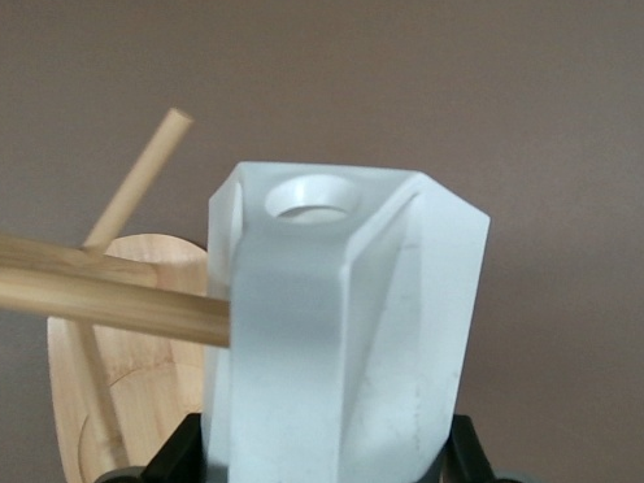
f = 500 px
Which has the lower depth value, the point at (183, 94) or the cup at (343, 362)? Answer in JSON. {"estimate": "cup at (343, 362)"}
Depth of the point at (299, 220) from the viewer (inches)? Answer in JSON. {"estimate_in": 5.1}
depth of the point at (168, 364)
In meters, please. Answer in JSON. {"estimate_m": 0.357}
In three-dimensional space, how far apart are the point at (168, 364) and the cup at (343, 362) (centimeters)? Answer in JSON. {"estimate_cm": 28.0}
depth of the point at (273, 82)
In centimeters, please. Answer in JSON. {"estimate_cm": 39.5}
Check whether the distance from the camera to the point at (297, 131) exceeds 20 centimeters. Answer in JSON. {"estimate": true}
